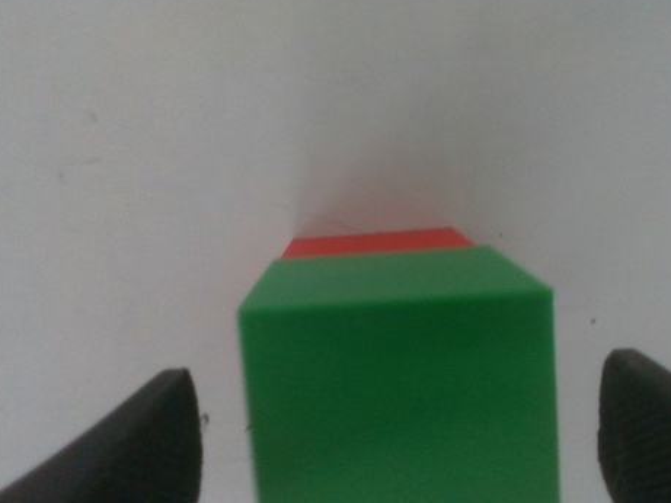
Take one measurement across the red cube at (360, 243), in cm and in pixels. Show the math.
Real span: about 5.2 cm
Endpoints: (285, 249), (465, 236)
Span in the image = sqrt((465 - 285)^2 + (249 - 236)^2) = 180 px
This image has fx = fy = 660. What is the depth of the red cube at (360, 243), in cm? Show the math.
Depth = focal length * real span / span in the image = 660 * 5.2 / 180 = 19.1 cm
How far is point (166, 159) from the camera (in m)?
0.182
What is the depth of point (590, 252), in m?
0.196
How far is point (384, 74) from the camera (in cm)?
18.5
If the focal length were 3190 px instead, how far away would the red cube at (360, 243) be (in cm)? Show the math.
Depth = focal length * real span / span in the image = 3190 * 5.2 / 180 = 92.2 cm
